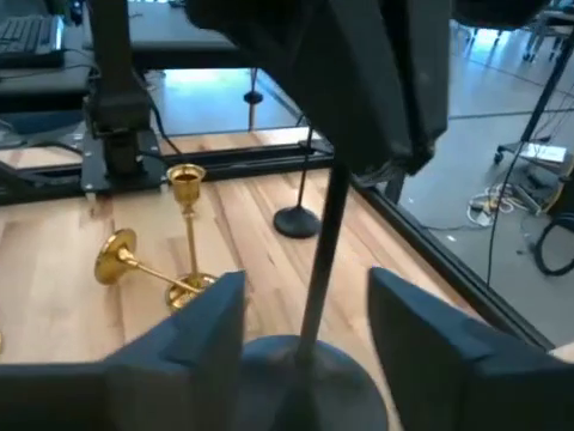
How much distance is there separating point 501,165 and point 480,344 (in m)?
3.154

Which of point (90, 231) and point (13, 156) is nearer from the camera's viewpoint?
point (90, 231)

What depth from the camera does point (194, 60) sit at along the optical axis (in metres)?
0.851

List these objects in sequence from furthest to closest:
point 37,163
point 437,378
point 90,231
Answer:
1. point 37,163
2. point 90,231
3. point 437,378

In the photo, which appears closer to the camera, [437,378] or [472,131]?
[437,378]

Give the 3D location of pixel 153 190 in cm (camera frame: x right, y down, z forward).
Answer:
(-21.0, -3.8, 60.2)

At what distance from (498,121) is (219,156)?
359.9 centimetres

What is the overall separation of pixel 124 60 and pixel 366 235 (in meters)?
0.401

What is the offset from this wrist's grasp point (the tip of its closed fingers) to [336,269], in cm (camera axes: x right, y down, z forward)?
(5.6, 5.0, 39.0)

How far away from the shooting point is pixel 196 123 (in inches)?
112.82

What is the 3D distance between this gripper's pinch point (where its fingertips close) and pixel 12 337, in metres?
0.388

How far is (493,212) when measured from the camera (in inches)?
90.05

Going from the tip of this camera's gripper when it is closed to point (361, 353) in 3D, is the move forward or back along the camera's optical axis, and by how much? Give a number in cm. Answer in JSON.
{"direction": "forward", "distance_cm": 28.7}

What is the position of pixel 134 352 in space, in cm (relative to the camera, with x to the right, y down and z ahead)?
(-2.4, 2.1, 6.0)

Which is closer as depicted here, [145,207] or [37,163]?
[145,207]

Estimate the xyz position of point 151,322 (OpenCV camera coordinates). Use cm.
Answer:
(-14.2, 11.2, 39.8)

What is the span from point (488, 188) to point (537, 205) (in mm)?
293

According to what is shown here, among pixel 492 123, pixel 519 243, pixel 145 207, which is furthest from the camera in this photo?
pixel 492 123

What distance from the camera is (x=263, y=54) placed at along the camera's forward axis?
0.098 metres

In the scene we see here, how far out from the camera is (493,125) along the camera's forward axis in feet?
11.400

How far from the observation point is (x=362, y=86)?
72 millimetres

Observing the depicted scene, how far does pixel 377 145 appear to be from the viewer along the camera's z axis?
0.073 metres

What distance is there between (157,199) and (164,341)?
0.553m

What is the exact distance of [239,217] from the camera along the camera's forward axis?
0.570 metres

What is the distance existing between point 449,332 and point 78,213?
1.856ft

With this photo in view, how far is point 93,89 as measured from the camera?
495mm

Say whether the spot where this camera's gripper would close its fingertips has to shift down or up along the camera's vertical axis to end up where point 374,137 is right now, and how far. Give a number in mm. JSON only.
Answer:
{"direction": "up", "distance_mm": 34}
